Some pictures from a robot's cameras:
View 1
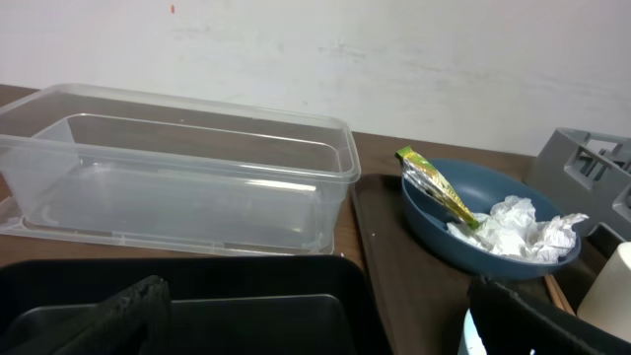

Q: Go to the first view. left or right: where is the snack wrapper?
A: right
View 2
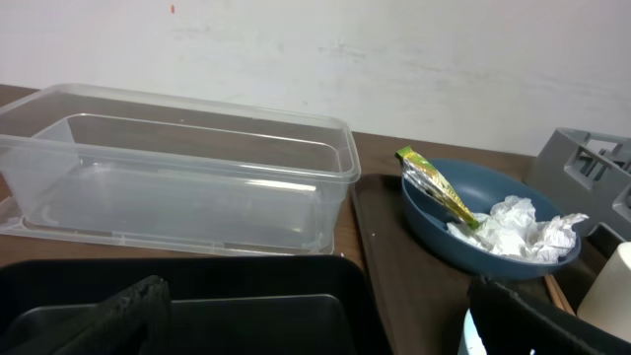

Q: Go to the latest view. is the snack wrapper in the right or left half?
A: right
